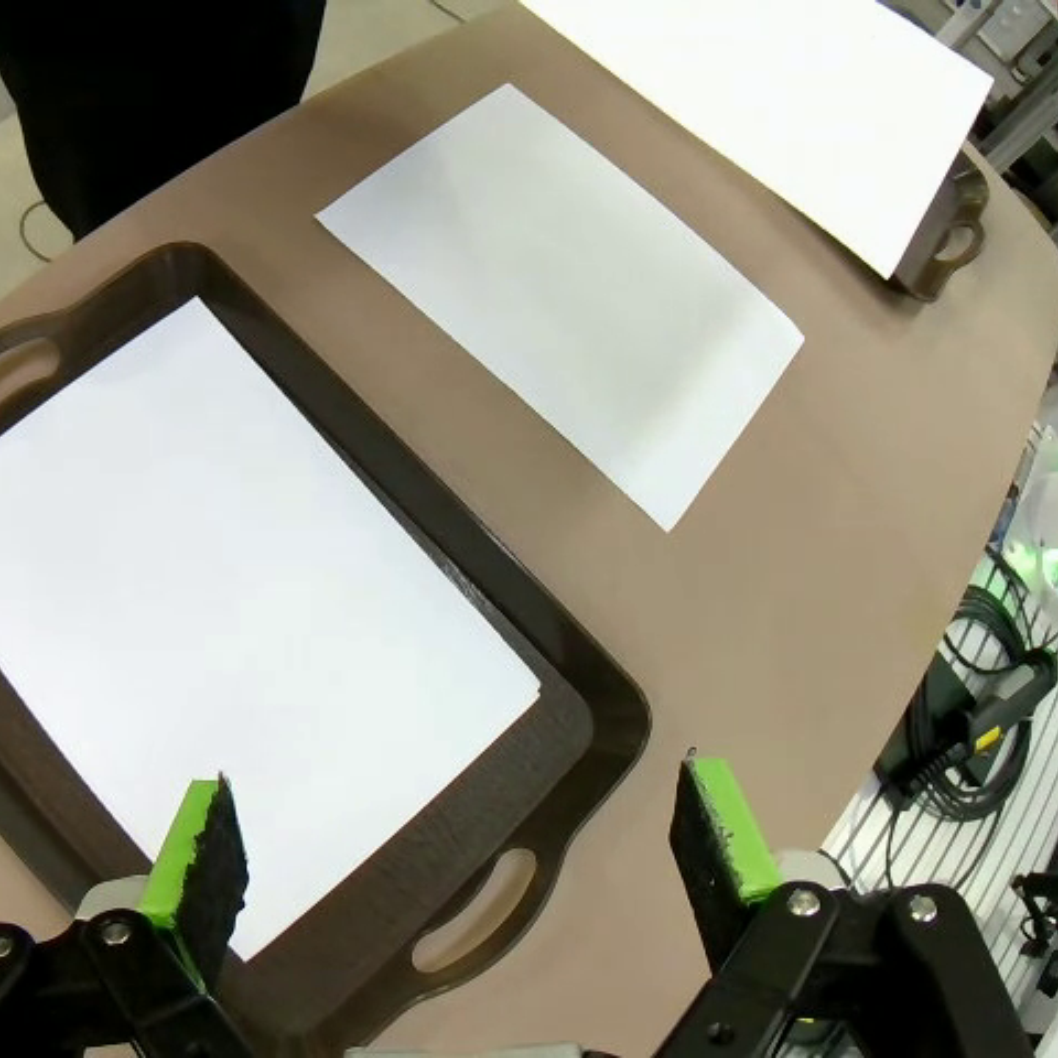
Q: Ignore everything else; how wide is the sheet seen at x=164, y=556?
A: The width of the sheet seen at x=164, y=556 is 21.3 cm.
